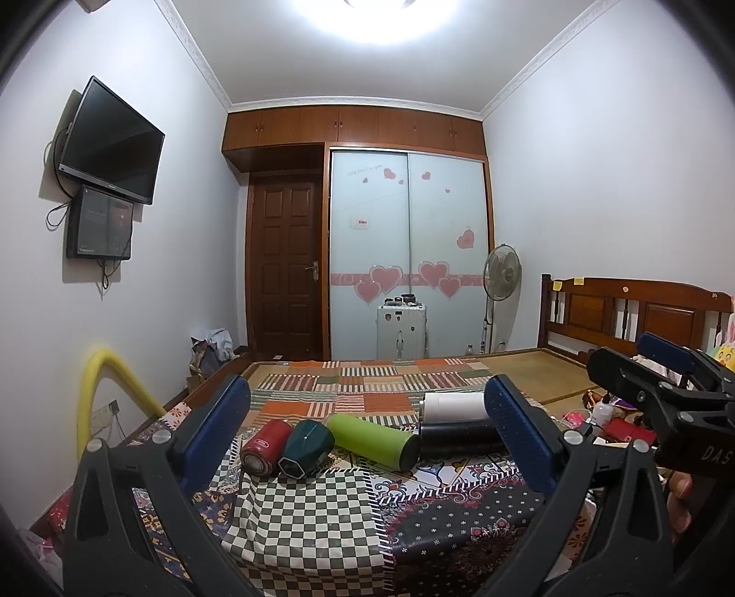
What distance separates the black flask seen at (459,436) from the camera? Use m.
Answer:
0.39 meters.
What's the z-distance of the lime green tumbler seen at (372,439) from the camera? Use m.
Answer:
0.40 meters.
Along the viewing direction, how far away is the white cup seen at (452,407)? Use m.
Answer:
0.46 meters.
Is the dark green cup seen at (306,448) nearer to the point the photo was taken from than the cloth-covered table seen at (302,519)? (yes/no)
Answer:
No.
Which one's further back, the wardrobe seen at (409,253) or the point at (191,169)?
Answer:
The wardrobe seen at (409,253).
